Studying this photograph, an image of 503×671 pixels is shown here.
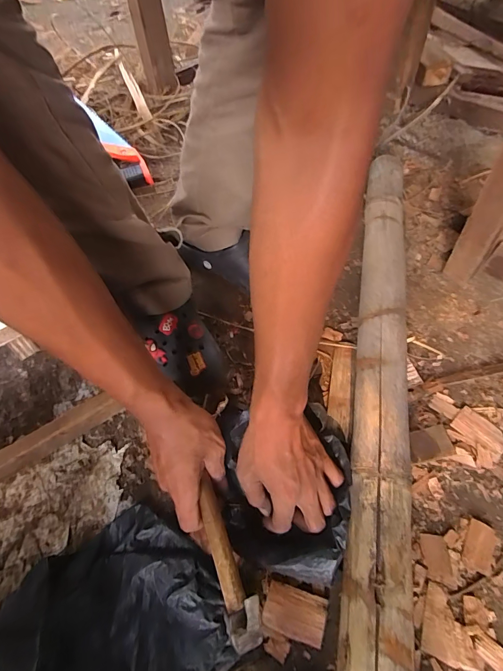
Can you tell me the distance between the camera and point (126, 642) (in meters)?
0.342

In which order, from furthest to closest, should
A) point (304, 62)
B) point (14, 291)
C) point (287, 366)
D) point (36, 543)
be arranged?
1. point (36, 543)
2. point (287, 366)
3. point (14, 291)
4. point (304, 62)

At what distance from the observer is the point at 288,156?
21.2 centimetres

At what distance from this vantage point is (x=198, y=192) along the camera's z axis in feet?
1.511

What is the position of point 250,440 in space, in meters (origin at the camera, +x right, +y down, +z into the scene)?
(-0.001, 0.105, 0.363)

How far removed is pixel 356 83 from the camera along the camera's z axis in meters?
0.175

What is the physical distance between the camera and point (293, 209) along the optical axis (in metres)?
0.226

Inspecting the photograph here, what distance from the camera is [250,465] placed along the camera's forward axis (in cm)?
36.1

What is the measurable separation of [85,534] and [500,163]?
2.086 feet

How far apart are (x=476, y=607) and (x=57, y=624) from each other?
39.5 cm

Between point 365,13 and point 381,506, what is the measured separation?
36.4 centimetres

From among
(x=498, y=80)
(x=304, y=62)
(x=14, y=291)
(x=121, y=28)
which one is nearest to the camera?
(x=304, y=62)

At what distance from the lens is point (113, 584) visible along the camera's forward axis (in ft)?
1.189

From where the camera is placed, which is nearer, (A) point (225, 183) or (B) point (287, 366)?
(B) point (287, 366)

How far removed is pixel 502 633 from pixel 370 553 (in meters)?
0.156

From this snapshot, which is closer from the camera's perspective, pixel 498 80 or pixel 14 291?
pixel 14 291

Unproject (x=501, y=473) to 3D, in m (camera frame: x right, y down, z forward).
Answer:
(0.286, 0.158, 0.415)

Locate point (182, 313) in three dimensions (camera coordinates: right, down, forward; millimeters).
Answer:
(-89, -28, 469)

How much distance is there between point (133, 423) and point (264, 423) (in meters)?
0.204

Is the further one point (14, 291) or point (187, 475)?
point (187, 475)

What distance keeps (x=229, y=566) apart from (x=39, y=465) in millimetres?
270

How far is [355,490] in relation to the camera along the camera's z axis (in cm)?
36.6

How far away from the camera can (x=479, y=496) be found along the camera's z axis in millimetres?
408
